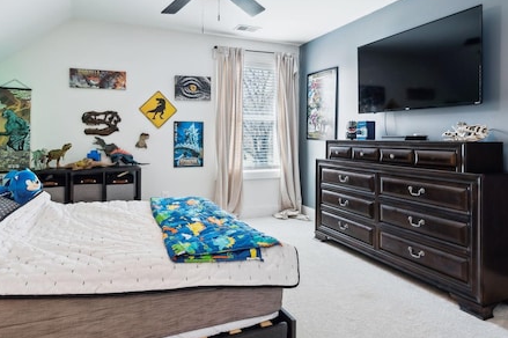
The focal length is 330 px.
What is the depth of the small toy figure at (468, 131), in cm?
255.9
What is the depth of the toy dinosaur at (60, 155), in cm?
375.2
